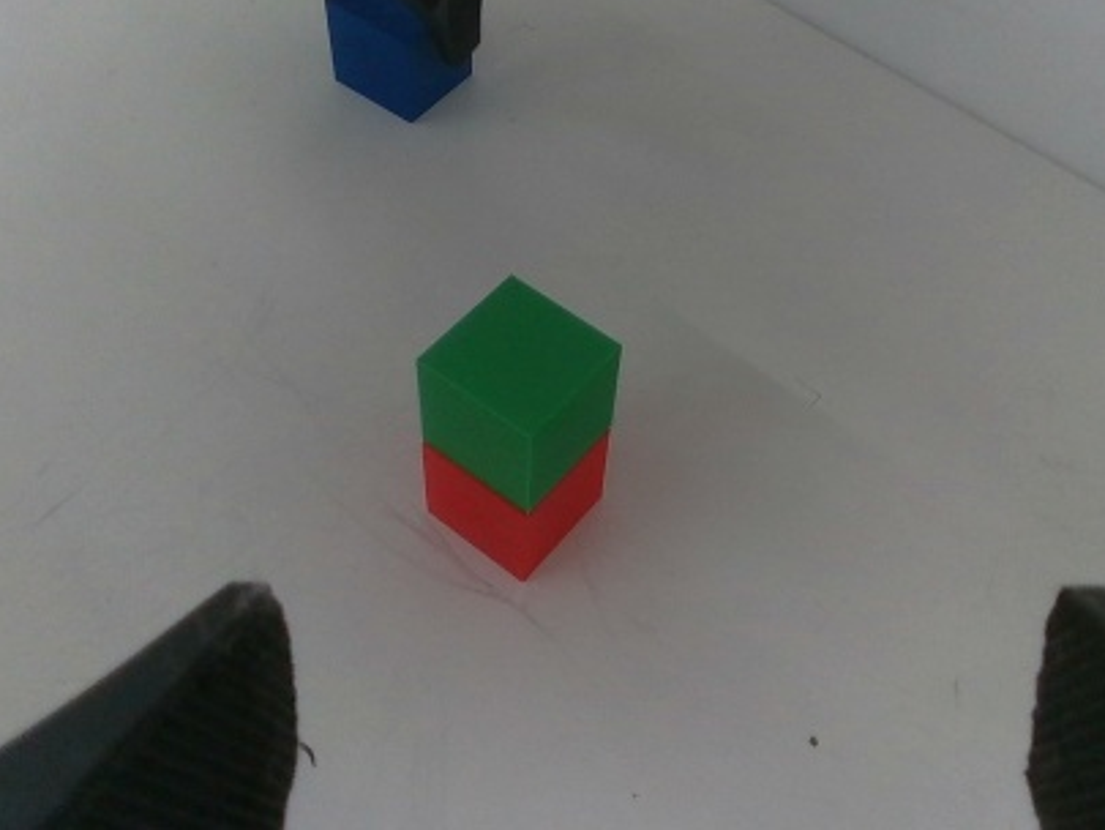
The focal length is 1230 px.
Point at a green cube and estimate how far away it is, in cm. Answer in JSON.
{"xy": [517, 375], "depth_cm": 40.3}
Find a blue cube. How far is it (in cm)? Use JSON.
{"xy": [391, 66], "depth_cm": 59.7}
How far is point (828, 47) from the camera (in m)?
0.692
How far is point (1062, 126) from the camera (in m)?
0.639
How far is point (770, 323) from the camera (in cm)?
56.1
